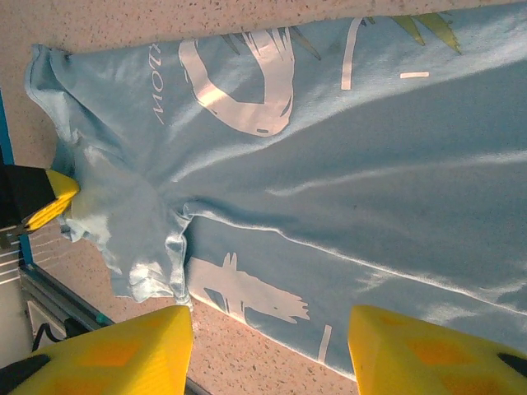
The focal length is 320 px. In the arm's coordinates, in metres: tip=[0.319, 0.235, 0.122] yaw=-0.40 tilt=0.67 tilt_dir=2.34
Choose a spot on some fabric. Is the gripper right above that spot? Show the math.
Fabric: at (333, 166)
Where the gripper would land: (384, 227)
Offset right in the picture ≈ -0.031 m
Offset up in the picture ≈ 0.032 m
Picture right, in the arm's axes = (cos(yaw), sin(yaw)) = (cos(-0.40), sin(-0.40)) = (0.921, -0.389)
Picture up, in the arm's axes = (-sin(yaw), cos(yaw)) = (0.389, 0.921)
Move = offset right · picture right + offset up · picture up = -0.031 · (0.921, -0.389) + 0.032 · (0.389, 0.921) = (-0.016, 0.042) m
Target = tip + move = (0.319, 0.235) + (-0.016, 0.042) = (0.303, 0.277) m
Length of the move = √((-0.016)² + 0.042²) = 0.045 m
Lined up (within 0.02 m)? 0.045 ≥ 0.02, so no
